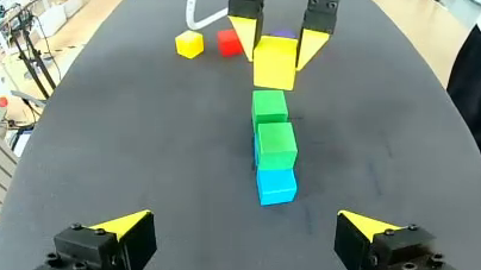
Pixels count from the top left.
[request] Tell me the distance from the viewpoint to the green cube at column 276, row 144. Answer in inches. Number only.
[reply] 8.0
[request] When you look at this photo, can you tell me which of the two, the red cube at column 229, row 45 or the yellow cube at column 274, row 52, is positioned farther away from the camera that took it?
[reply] red cube
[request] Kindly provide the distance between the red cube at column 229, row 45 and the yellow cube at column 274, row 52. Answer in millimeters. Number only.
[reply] 203
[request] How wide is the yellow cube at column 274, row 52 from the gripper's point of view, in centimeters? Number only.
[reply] 3.1
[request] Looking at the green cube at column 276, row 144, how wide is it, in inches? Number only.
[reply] 1.2
